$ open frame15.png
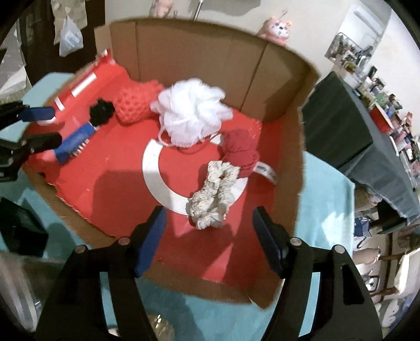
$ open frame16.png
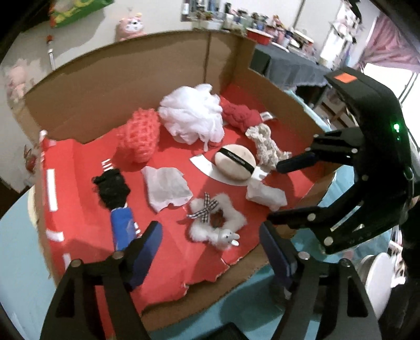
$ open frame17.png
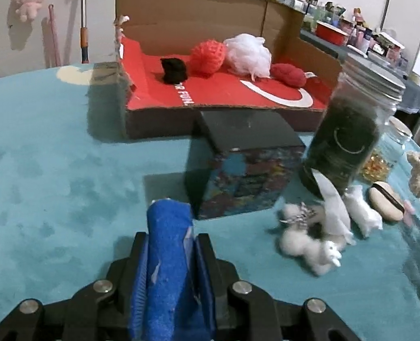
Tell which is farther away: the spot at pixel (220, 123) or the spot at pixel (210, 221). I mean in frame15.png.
The spot at pixel (220, 123)

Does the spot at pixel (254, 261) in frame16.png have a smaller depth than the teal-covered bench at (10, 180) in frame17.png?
Yes

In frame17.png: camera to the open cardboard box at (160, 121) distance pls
Approx. 9 inches

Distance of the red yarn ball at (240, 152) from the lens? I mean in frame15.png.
Approx. 7 inches

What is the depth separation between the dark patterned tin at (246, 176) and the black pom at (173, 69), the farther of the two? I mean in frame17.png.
Approx. 6 inches

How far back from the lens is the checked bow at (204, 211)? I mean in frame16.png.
Approx. 6 inches

